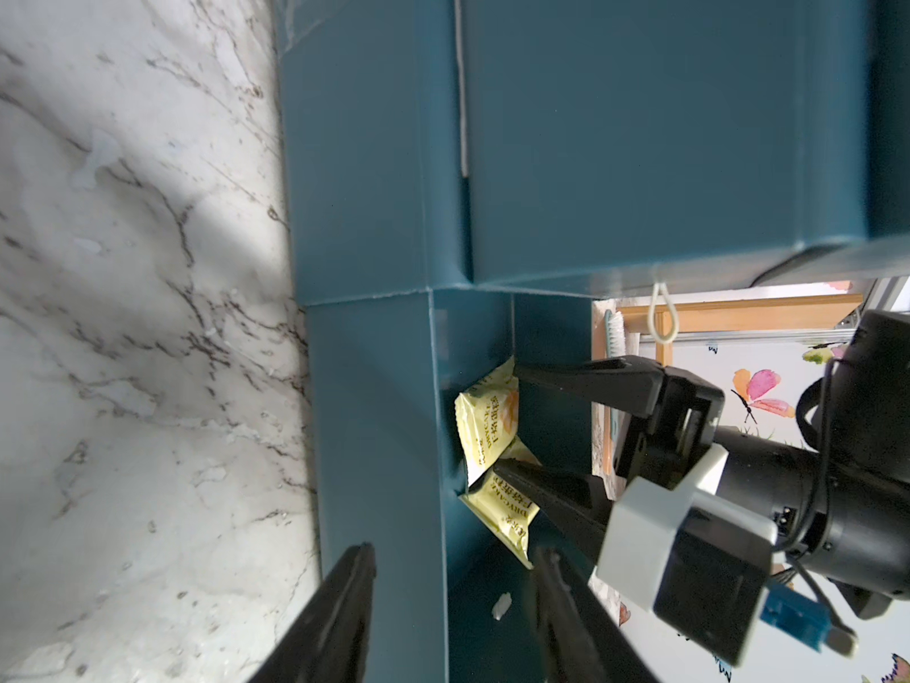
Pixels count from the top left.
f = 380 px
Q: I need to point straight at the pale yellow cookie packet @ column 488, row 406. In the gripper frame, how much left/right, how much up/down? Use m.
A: right 0.020 m / down 0.035 m
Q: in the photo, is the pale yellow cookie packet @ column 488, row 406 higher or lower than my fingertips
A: higher
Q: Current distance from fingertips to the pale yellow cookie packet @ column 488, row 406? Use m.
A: about 0.121 m
